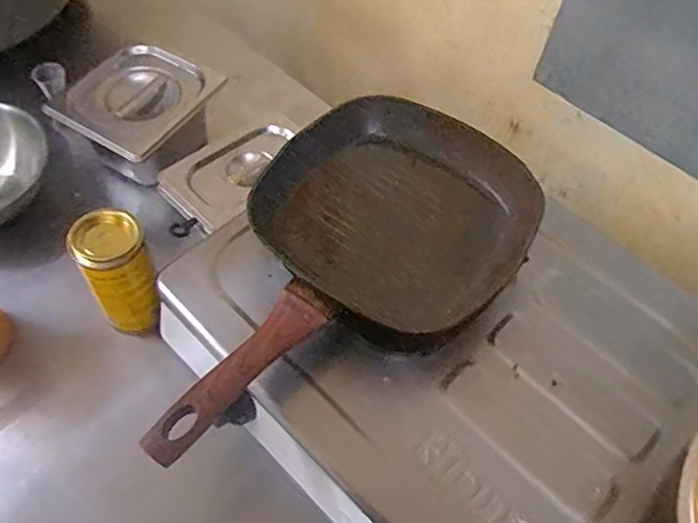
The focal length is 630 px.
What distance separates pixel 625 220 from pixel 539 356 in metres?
0.513

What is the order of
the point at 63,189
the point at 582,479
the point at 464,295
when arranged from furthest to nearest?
the point at 63,189
the point at 464,295
the point at 582,479

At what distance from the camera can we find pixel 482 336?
59.3cm

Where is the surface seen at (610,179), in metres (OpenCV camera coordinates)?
(0.407, -0.128, 0.999)

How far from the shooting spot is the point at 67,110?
774 mm

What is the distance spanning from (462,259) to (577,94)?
476mm

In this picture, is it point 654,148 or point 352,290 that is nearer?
point 352,290

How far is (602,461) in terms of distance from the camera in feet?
1.762

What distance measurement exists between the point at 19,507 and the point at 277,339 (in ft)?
1.128

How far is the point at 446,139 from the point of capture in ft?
2.152

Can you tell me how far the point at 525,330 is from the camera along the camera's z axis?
1.988ft

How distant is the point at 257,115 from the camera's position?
3.105ft

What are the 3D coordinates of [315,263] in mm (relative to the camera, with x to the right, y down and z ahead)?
(-31, 1, 578)

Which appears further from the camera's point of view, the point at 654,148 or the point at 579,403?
the point at 654,148

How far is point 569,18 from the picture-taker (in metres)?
0.895

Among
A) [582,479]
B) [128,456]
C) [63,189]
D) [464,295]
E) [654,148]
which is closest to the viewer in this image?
[582,479]

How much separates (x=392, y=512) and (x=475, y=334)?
17.8cm

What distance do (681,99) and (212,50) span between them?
2.900 ft

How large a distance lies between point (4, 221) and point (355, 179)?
0.479m

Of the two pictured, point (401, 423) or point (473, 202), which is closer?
point (401, 423)

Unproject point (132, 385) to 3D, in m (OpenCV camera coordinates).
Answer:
(-0.244, 0.140, 0.696)

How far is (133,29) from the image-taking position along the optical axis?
1219mm

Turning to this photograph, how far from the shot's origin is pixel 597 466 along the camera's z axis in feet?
1.756
